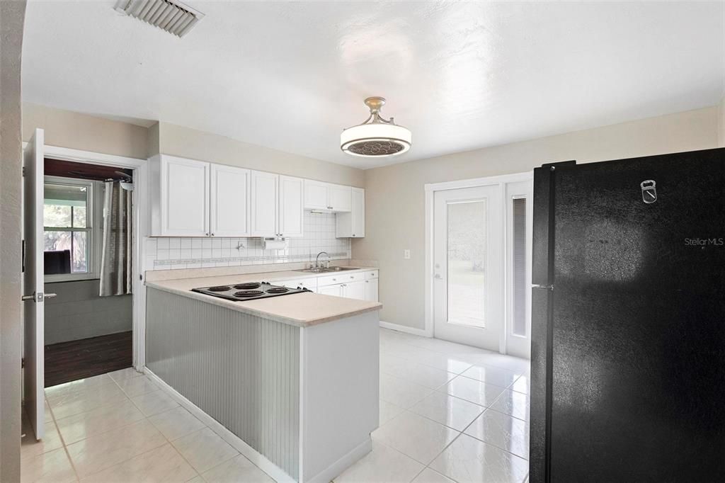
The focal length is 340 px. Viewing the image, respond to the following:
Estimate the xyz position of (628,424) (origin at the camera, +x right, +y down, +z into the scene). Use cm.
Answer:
(80, 55, 103)

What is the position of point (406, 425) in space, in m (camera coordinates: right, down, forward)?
(0.31, 1.32, 2.47)

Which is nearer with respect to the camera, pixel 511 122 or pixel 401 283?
pixel 511 122

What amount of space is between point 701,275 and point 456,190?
11.7ft

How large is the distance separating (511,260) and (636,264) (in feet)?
10.1

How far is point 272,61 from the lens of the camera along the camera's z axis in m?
2.14

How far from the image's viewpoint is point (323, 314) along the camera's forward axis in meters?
1.90

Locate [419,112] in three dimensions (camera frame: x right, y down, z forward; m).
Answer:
(0.49, -1.12, 2.98)

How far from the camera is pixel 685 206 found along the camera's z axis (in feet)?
3.18

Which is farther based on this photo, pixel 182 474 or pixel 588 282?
pixel 182 474

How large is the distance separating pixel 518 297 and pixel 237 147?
3592 millimetres

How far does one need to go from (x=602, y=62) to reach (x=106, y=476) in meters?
3.81

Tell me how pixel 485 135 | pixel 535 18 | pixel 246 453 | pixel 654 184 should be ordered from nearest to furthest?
pixel 654 184 < pixel 535 18 < pixel 246 453 < pixel 485 135

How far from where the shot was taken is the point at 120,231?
191 inches

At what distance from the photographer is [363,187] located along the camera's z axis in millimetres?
5414

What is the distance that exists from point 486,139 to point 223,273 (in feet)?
10.9

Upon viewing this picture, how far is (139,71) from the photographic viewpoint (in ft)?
7.46

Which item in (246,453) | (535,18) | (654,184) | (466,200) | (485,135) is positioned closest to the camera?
(654,184)

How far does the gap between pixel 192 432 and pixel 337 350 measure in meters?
1.30

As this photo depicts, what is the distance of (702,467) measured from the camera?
945mm

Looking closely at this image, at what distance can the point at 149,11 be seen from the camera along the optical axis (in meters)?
1.68

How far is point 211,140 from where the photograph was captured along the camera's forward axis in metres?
3.58

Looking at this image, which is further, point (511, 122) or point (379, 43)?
point (511, 122)
